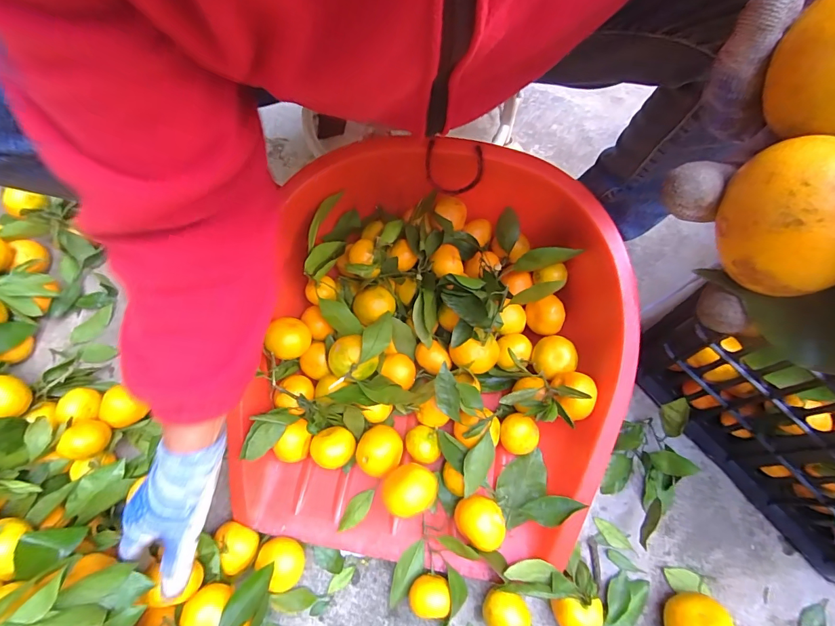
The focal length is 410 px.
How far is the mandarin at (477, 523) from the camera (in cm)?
46.5
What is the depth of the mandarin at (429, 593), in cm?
45.1
